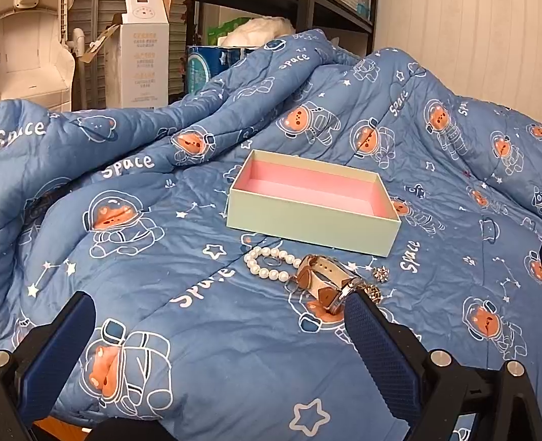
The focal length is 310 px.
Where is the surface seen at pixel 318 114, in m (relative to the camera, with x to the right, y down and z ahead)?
(0.089, -0.185, 0.528)

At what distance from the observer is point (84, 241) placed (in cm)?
27.3

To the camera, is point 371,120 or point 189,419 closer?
point 189,419

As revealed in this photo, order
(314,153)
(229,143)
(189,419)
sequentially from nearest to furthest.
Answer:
(189,419)
(229,143)
(314,153)

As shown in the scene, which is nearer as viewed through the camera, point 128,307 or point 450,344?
point 128,307

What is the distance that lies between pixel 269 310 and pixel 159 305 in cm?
9.1

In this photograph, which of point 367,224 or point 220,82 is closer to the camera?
point 367,224

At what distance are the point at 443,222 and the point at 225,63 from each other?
22.76 inches

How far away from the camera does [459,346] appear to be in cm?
24.2

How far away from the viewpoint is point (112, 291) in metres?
0.230

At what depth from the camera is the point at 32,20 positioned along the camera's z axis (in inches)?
31.73

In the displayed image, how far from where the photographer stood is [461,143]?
57.9cm

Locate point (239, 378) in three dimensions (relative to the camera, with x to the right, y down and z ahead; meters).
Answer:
(-0.018, 0.105, 0.188)

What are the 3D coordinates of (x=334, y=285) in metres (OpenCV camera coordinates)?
(0.057, 0.056, 0.267)

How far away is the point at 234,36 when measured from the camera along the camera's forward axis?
0.836 metres

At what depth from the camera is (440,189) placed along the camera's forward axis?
0.562 metres

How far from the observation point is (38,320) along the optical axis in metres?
0.219

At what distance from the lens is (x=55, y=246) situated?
0.258 meters

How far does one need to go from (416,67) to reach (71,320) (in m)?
0.728

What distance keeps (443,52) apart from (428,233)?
1.271 m

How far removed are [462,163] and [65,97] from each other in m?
1.343

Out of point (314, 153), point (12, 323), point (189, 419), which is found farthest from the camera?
point (314, 153)

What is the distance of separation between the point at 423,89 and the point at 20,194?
2.387ft
